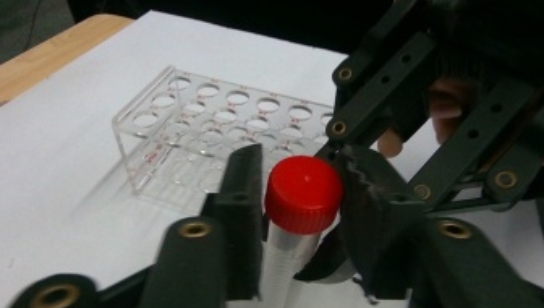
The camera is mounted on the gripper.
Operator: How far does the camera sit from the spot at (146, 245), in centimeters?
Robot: About 24.7cm
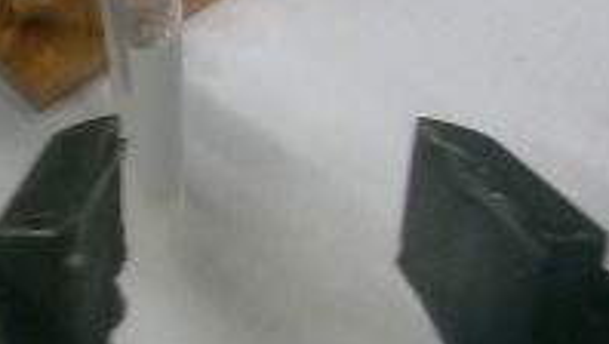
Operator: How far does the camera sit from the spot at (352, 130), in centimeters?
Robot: About 29.7cm
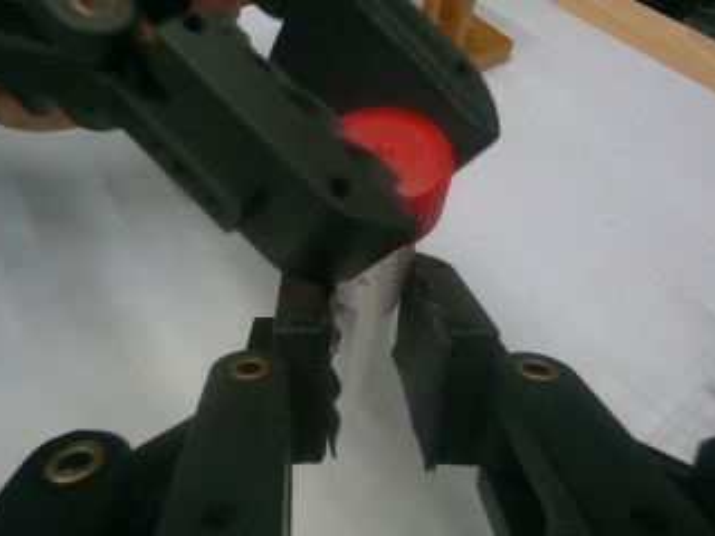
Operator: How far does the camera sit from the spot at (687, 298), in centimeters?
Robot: About 24.5cm
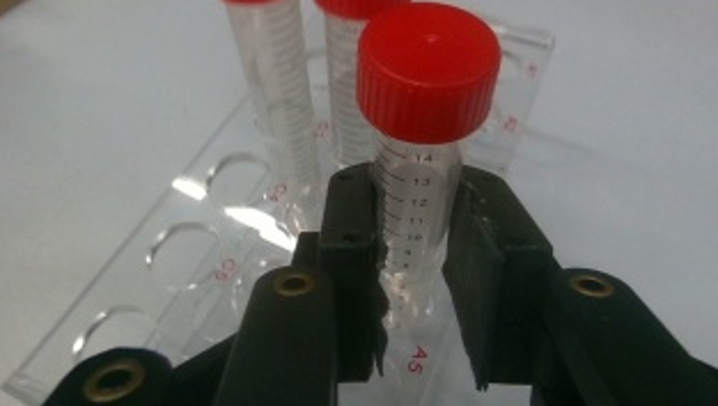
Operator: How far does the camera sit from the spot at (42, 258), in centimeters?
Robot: About 20.0cm
